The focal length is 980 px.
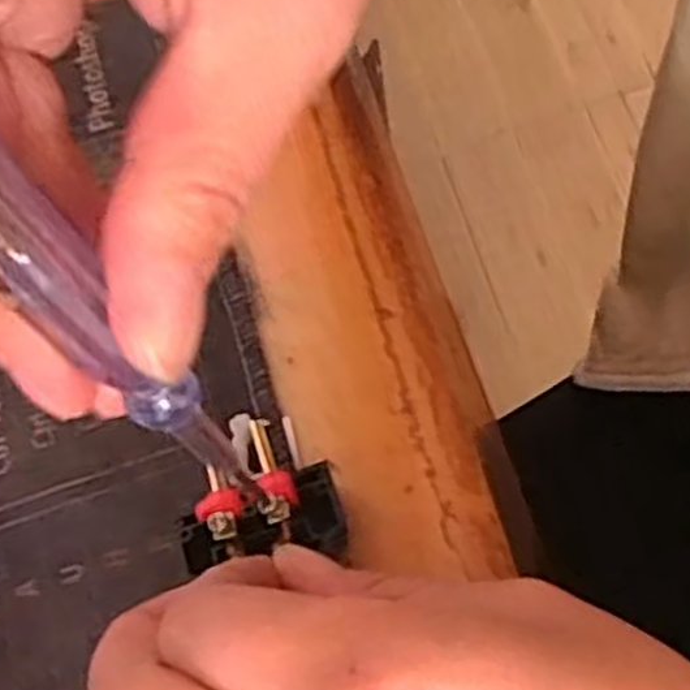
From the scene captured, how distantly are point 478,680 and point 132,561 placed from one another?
125 mm

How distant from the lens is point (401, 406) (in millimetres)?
259

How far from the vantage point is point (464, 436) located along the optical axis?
256 millimetres

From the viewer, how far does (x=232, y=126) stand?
0.525ft

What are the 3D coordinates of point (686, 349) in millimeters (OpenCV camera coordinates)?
(134, 1, 374)

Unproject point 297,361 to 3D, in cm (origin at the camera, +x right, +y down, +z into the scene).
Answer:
(-1.2, 0.5, 27.2)

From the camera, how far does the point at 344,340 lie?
274 mm

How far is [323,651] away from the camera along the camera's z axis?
15.4cm

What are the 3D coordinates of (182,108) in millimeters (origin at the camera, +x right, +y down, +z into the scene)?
(-23, -34, 158)

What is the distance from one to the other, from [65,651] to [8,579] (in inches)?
1.07

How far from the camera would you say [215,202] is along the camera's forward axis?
16.0 centimetres

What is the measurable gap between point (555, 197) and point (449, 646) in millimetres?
1108

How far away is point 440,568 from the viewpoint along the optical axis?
0.233 meters

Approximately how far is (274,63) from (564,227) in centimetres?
108.2

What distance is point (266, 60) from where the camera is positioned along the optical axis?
160 mm

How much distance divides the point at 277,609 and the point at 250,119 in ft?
0.258

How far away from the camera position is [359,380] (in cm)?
26.6
